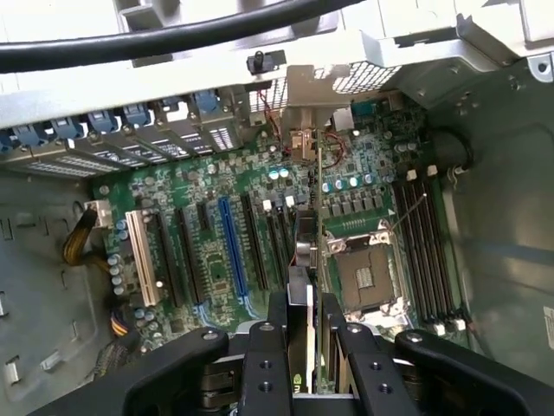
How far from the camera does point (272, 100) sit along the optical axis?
0.804 ft

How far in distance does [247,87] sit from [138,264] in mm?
194

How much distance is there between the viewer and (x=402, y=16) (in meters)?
0.19

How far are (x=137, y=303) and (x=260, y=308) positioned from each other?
11.2cm

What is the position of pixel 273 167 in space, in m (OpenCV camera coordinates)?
(-0.002, -0.041, 0.319)

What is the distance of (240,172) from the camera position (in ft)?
1.04

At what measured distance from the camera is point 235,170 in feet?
1.04

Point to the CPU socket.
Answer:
[367,278]

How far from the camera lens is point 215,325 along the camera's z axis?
0.32m

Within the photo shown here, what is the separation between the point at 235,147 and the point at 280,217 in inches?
3.00

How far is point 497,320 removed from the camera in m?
0.28

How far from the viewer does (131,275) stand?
0.31m

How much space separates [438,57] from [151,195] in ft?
0.82

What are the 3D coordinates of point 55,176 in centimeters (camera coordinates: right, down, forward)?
(-17.4, -2.8, 26.7)

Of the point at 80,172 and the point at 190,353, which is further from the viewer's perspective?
the point at 80,172

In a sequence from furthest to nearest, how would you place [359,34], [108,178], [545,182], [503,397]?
1. [108,178]
2. [545,182]
3. [359,34]
4. [503,397]

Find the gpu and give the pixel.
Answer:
(305, 246)

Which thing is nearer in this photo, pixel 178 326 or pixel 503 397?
pixel 503 397

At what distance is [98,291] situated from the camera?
29.9cm
